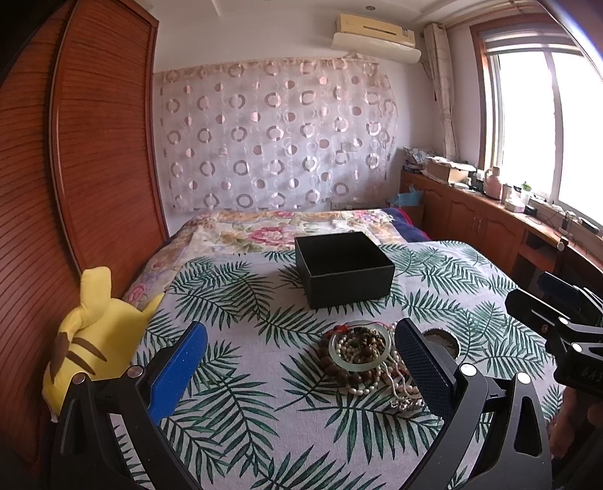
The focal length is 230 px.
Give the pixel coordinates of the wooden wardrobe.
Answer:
(75, 169)

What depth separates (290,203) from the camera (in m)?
2.211

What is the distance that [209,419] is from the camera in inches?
6.86

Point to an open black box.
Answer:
[345, 267]

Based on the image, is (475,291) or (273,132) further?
(273,132)

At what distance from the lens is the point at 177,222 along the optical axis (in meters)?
2.126

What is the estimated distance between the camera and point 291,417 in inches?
7.21

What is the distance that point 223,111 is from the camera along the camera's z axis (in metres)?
1.707

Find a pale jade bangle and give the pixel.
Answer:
[358, 348]

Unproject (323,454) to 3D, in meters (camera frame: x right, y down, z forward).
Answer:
(0.020, 0.174, 0.147)

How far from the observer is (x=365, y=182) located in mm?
2152

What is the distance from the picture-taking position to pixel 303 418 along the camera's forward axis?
0.182 m

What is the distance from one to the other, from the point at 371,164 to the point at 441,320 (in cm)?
210.4

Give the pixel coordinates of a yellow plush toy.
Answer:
[90, 332]

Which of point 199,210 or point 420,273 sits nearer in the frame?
point 420,273

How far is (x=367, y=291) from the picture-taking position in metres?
0.324

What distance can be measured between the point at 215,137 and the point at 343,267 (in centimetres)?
198.0

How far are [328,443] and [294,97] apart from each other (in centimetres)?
223.8

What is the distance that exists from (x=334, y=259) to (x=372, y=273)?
0.383ft

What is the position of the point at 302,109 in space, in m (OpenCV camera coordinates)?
(0.009, -1.325, 1.787)

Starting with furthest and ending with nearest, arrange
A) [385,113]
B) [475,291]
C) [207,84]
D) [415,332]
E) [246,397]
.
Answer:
[385,113]
[207,84]
[475,291]
[246,397]
[415,332]
